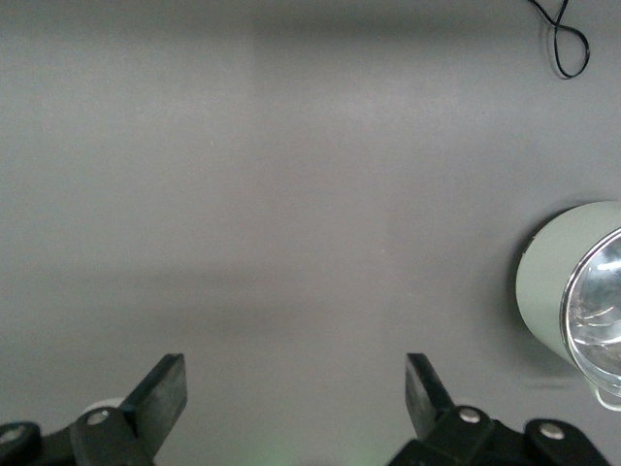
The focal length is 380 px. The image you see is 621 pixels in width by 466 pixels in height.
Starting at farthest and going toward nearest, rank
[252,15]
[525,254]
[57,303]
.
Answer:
[57,303], [525,254], [252,15]

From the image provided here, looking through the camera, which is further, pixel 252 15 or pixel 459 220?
pixel 459 220

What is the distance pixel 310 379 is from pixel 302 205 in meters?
0.30

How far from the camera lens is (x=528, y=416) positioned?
644mm

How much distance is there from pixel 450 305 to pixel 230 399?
405 mm

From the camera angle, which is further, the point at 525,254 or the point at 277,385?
the point at 277,385

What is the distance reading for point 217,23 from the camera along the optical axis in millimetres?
531

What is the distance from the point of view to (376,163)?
0.57m

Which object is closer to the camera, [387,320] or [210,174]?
[210,174]

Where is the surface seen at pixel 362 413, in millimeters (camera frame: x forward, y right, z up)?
(647, 85, -309)

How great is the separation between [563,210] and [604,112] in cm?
15.1

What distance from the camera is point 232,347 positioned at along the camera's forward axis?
2.052ft

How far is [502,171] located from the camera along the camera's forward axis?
0.57 meters

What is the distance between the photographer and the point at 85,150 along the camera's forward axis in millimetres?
567

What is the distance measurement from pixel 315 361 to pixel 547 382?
39.6 cm

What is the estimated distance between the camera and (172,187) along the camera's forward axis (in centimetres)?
57.6

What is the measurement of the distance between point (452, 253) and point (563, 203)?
18.5cm

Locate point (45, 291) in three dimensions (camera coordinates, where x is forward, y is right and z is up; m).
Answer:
(0.610, -0.440, -0.094)

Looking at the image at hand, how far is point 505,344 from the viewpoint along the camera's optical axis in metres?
0.62

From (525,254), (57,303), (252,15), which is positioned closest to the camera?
(252,15)

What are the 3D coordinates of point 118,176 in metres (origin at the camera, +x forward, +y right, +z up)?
(0.573, -0.298, 0.090)

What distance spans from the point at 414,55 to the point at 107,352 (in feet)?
2.23

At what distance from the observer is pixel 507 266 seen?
59.4 centimetres
